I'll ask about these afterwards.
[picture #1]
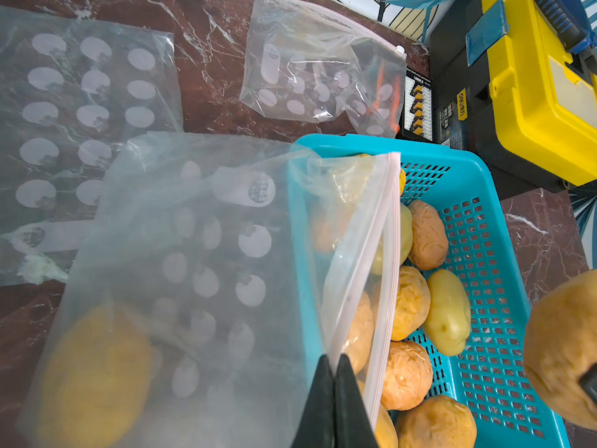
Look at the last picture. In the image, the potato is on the right.
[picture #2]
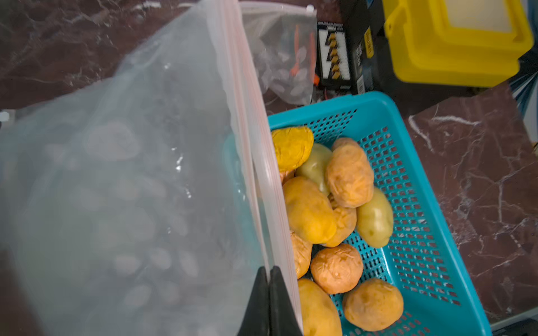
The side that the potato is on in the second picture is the right.
